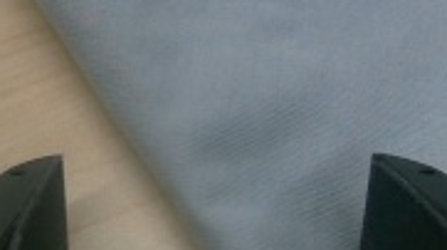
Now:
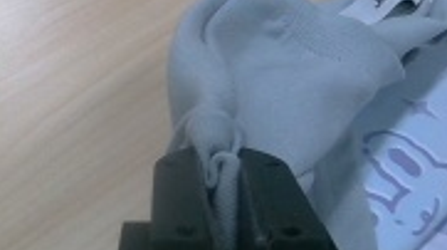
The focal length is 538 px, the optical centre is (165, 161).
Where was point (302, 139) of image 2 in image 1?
moved
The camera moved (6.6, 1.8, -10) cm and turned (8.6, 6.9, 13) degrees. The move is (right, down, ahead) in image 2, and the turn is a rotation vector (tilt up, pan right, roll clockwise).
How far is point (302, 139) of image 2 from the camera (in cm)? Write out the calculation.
Same point in image 1: it moved, so can't triangulate
Estimated depth ≈ 15.5 cm
